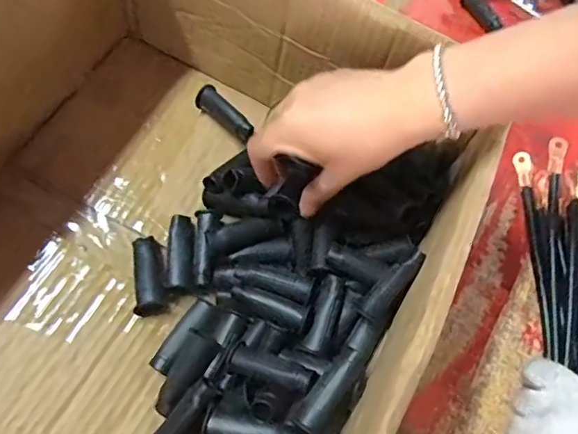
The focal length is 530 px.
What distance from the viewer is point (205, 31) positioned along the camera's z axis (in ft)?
1.529

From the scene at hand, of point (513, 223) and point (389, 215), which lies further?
point (513, 223)

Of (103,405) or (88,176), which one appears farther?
(88,176)

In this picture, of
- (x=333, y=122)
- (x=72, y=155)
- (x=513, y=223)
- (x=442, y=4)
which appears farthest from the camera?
(x=442, y=4)

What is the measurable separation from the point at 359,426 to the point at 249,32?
0.312 meters

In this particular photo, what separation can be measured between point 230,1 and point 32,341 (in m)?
0.296

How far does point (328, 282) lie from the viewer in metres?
0.403

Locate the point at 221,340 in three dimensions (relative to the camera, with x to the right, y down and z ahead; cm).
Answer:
(-5.0, 9.2, 39.9)

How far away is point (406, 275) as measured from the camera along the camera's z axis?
37.0 cm

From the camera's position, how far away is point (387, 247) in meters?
0.417

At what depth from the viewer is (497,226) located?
1.633 ft

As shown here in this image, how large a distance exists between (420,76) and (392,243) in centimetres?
14.4

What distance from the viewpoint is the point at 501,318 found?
458 millimetres

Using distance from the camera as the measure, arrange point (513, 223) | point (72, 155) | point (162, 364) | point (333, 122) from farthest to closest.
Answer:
point (513, 223) > point (72, 155) > point (162, 364) > point (333, 122)

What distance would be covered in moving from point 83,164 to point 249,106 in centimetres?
15.8

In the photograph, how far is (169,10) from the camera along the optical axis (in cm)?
46.6

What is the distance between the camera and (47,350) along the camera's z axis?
1.293ft

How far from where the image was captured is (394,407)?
268 millimetres

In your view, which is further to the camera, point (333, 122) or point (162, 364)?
point (162, 364)

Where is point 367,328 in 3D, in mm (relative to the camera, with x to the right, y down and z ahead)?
(58, 82, 393)

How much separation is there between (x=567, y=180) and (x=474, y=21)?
0.866ft

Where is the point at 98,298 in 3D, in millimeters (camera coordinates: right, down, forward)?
(-144, 62, 411)

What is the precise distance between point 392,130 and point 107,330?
25.8cm
